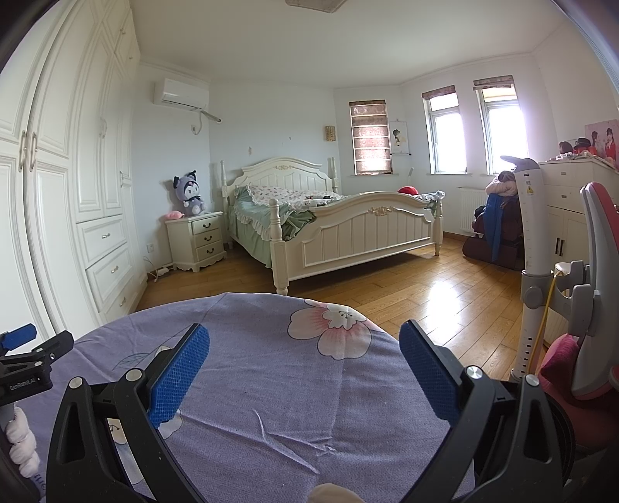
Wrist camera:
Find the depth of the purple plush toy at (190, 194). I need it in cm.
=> 251.0
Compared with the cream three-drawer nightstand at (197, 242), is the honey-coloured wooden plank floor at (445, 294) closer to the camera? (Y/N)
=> Y
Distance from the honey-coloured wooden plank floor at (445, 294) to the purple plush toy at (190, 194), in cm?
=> 276.2
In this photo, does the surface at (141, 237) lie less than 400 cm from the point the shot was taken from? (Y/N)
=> Y
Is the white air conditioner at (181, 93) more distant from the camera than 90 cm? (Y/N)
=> Y
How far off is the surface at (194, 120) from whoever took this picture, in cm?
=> 257.2
